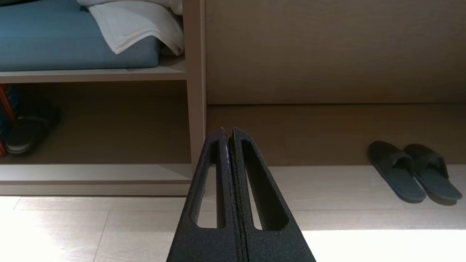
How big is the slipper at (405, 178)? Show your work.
Actual span ≈ 25.9 cm
Edges: (376, 141), (422, 200)
Span in the image = √((422 − 376)² + (200 − 141)²) = 75 px
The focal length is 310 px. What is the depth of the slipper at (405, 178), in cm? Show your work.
Depth = focal length × actual span ÷ span in the image = 310 × 25.9 ÷ 75 = 107.1 cm
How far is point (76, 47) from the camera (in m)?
0.693
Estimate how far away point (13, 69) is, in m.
0.730
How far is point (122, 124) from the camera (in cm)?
116.2
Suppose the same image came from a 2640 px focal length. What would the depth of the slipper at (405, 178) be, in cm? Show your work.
Depth = focal length × actual span ÷ span in the image = 2640 × 25.9 ÷ 75 = 911.7 cm
